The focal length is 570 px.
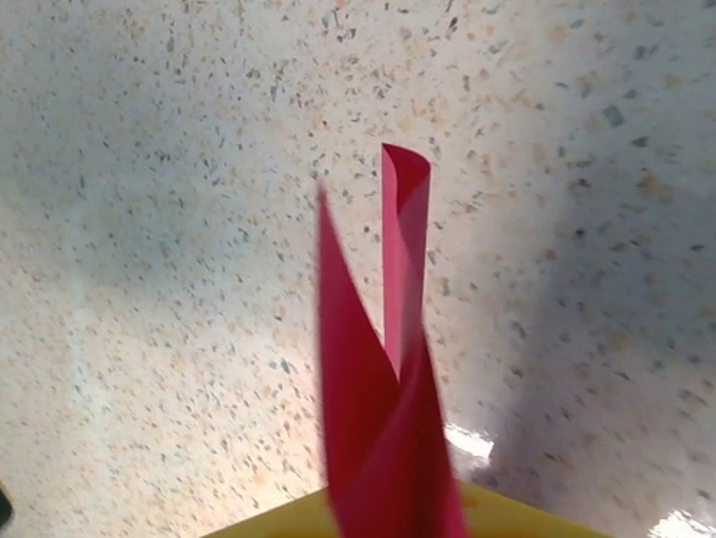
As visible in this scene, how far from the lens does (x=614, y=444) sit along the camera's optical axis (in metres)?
0.122

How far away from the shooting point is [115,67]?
0.740 feet

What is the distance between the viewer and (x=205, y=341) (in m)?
0.214

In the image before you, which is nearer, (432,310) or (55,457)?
(432,310)

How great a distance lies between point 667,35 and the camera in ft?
0.347

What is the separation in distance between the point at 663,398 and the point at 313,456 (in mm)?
112

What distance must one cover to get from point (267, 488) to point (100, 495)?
5.37 inches

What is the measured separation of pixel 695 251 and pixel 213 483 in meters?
0.193

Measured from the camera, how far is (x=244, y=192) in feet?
0.619

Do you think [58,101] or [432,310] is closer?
[432,310]

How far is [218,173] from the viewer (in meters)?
0.196

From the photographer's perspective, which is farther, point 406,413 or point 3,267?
point 3,267

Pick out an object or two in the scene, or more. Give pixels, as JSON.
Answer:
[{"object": "paper plane", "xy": [389, 371]}]

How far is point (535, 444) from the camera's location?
0.442 feet

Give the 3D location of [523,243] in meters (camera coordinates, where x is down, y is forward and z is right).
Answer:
(-0.006, 0.130, 0.039)

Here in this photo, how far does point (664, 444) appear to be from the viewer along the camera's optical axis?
115 mm

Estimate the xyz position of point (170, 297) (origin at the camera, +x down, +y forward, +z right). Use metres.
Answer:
(0.011, 0.224, -0.073)

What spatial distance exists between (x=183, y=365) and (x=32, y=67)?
6.23 inches
